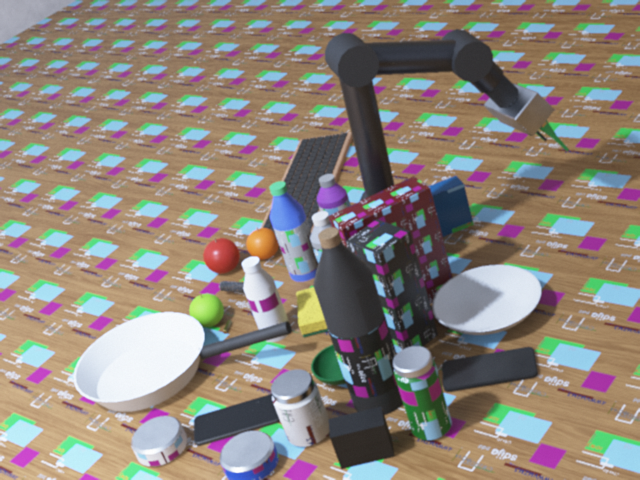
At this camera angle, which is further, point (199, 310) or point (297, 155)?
point (297, 155)

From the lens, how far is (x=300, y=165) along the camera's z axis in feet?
7.760

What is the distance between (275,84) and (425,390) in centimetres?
152.6

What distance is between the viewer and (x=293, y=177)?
2.326m

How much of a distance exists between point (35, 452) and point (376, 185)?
731mm

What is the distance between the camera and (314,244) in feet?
6.301

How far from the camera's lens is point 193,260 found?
7.131ft

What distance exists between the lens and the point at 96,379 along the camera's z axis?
6.207ft

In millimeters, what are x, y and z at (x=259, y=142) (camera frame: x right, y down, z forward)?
(-147, -237, 2568)

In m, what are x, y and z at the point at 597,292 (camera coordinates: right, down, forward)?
(0.453, 0.086, 1.725)

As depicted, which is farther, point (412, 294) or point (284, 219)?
point (284, 219)

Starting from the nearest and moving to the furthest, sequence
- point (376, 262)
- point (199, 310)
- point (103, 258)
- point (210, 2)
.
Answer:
1. point (376, 262)
2. point (199, 310)
3. point (103, 258)
4. point (210, 2)

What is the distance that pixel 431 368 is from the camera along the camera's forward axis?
1489 mm

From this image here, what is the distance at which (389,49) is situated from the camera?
1.711 metres

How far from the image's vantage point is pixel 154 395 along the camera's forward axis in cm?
176.7

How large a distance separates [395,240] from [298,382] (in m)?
0.264

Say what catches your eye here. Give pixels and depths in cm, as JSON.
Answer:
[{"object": "jar", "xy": [422, 393], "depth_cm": 148.9}, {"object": "bowl", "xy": [487, 299], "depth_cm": 178.3}]

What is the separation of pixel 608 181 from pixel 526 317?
418mm
